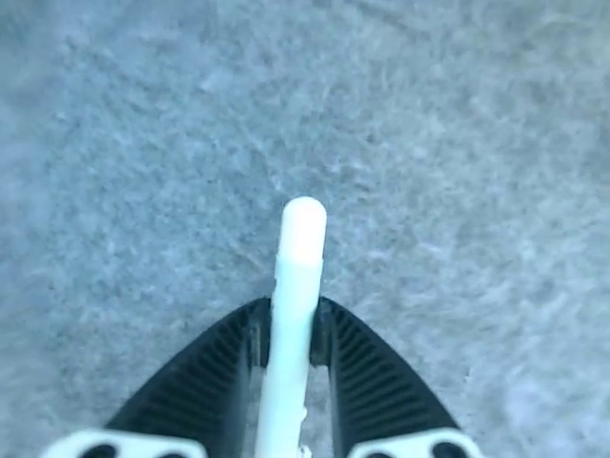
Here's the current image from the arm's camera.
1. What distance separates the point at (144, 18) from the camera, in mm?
124 mm.
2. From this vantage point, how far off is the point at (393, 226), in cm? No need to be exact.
13 cm.
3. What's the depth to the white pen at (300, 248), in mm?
118 mm.
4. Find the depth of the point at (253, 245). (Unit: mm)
137 mm.
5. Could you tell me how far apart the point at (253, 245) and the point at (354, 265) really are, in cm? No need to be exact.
3 cm.
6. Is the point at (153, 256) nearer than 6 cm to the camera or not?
No.
